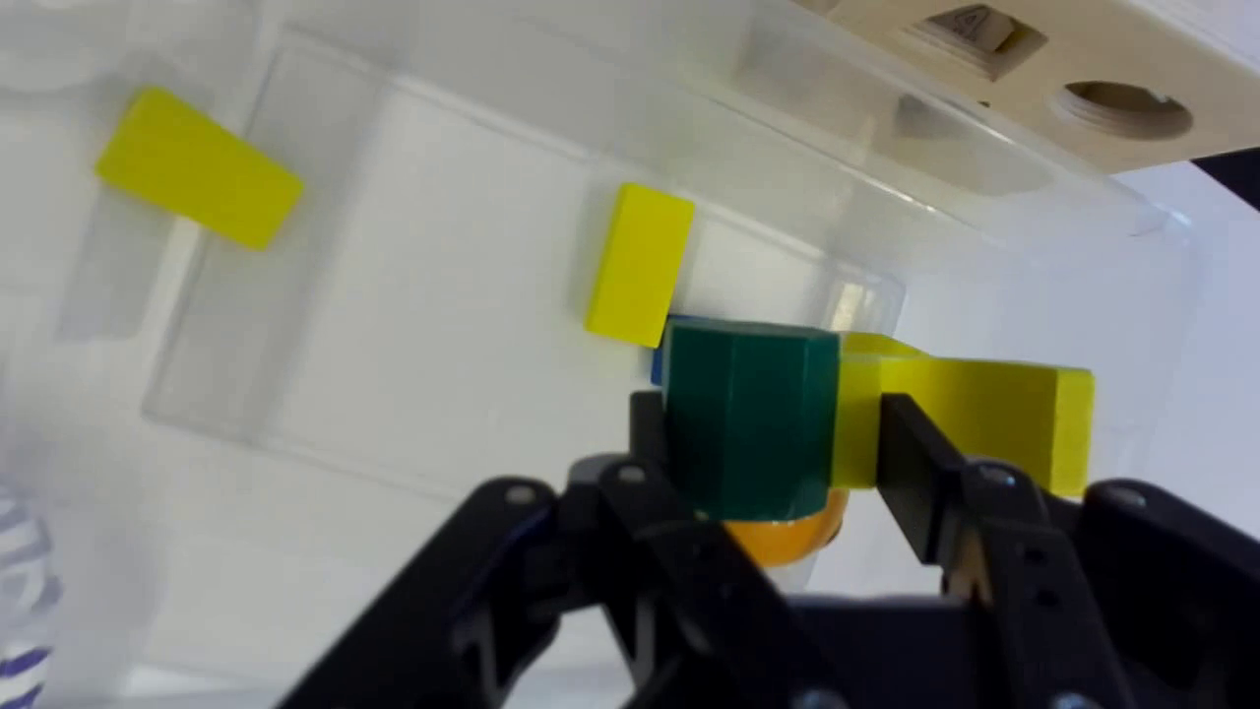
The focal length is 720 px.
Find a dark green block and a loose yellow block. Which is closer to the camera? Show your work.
Dark green block: at (753, 418), depth: about 14.9 cm
Loose yellow block: at (640, 265), depth: about 28.2 cm
Comparison: 14.9 < 28.2
Closer: dark green block
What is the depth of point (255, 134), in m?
0.257
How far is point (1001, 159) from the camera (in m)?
0.338
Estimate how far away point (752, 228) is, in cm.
31.0
